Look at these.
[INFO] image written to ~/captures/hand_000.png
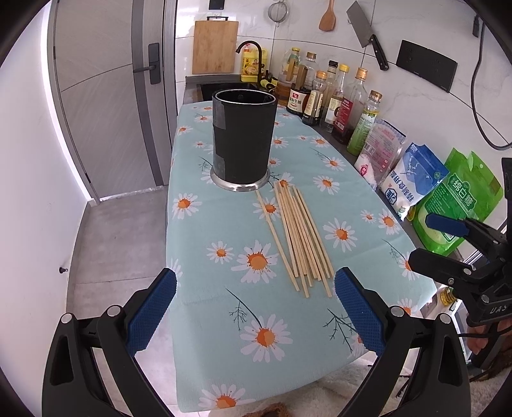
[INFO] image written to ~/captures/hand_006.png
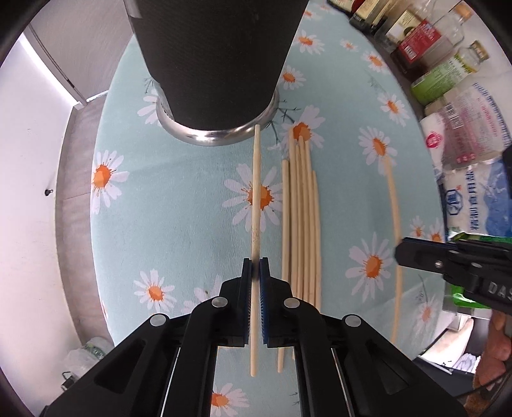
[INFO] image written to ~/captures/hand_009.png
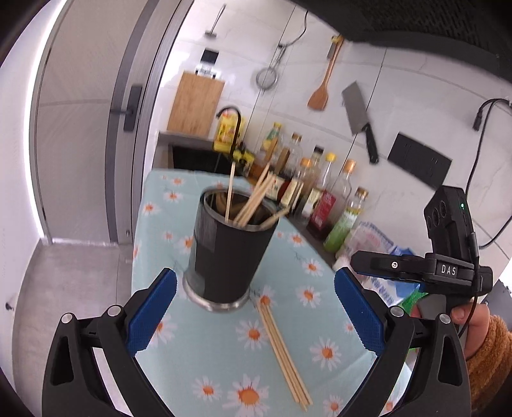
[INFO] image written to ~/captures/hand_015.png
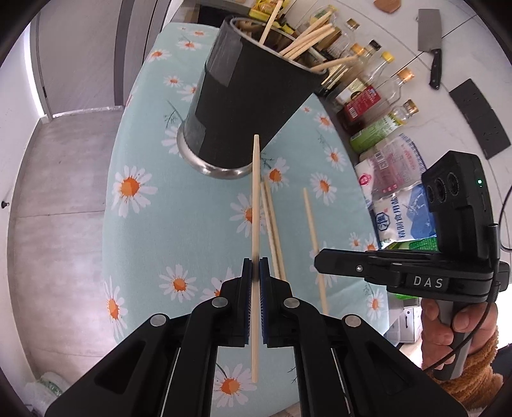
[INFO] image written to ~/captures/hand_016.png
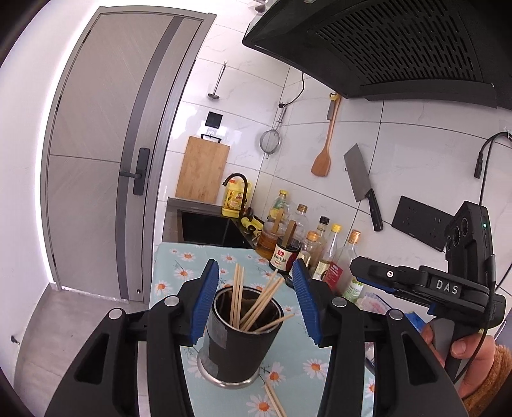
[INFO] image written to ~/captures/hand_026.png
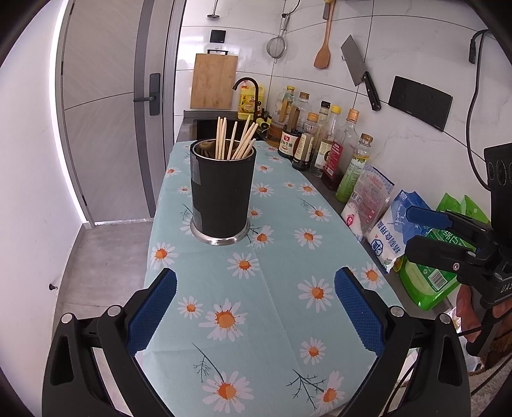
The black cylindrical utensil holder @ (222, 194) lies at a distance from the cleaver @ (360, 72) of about 539 millimetres.
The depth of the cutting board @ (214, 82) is 973 millimetres.
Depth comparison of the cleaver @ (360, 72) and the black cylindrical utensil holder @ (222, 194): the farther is the cleaver.
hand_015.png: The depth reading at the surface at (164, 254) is 180 millimetres.
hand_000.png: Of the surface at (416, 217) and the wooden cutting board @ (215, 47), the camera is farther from the wooden cutting board @ (215, 47).
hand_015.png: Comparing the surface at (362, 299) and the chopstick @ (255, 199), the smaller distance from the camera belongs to the chopstick @ (255, 199).
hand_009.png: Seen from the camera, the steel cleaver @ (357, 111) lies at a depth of 499 millimetres.
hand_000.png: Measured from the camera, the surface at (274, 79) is 961 millimetres away.
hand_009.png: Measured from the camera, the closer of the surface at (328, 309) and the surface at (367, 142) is the surface at (328, 309).
